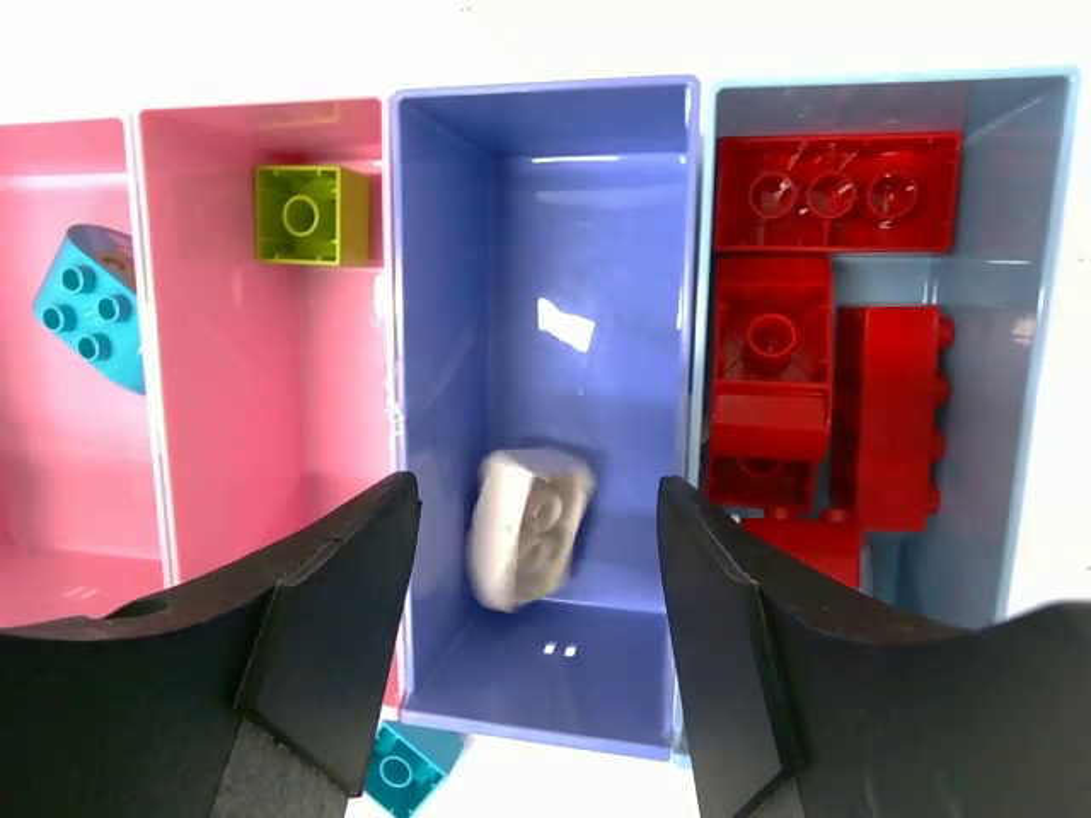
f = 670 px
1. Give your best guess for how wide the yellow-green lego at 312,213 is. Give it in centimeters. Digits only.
3.6
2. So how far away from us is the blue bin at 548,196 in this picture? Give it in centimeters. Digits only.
22.5
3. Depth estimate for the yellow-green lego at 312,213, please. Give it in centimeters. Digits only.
22.4
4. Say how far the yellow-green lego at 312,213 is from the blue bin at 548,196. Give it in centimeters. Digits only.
7.9
